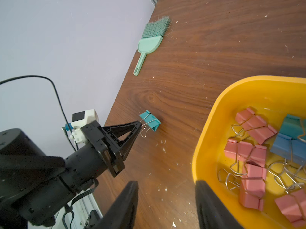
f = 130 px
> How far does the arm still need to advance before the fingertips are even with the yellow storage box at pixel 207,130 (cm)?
9.8 centimeters.
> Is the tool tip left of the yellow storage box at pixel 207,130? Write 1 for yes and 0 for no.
1
